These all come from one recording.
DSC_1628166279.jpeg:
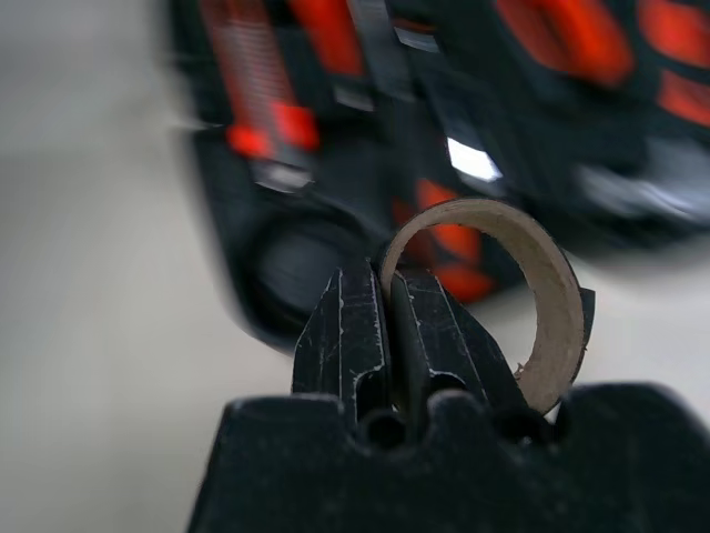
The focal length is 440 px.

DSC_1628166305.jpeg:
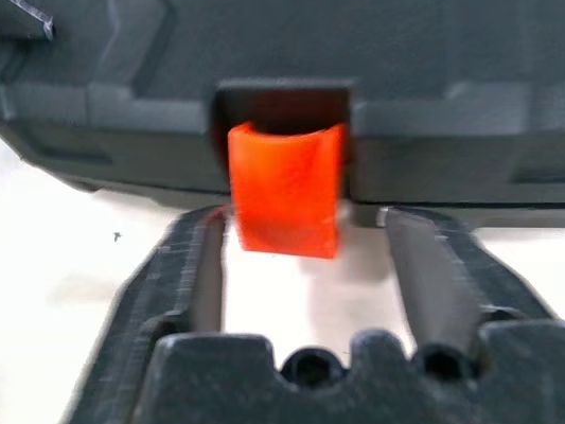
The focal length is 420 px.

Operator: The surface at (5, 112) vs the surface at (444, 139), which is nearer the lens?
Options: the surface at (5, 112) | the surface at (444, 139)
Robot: the surface at (444, 139)
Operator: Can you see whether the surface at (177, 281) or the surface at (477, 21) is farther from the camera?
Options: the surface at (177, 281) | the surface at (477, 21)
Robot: the surface at (477, 21)
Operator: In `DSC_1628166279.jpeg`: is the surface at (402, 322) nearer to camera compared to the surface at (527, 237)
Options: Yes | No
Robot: Yes
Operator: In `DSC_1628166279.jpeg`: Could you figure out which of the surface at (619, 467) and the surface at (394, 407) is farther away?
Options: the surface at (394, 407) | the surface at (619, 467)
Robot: the surface at (394, 407)
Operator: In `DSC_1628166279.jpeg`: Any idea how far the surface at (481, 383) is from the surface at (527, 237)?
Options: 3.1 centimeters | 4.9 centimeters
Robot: 4.9 centimeters
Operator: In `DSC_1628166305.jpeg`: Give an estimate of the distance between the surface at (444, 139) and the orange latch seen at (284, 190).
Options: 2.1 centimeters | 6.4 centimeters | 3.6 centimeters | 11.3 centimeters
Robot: 3.6 centimeters
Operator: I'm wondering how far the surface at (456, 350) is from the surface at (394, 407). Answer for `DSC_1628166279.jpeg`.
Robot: 1.5 centimeters.
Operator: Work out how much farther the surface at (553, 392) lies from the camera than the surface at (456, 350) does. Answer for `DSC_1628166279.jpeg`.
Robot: 2.5 centimeters.
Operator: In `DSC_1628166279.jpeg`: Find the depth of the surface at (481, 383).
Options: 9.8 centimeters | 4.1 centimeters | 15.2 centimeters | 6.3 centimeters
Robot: 6.3 centimeters
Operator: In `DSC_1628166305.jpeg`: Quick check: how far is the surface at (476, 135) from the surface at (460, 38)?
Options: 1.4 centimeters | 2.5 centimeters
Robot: 2.5 centimeters
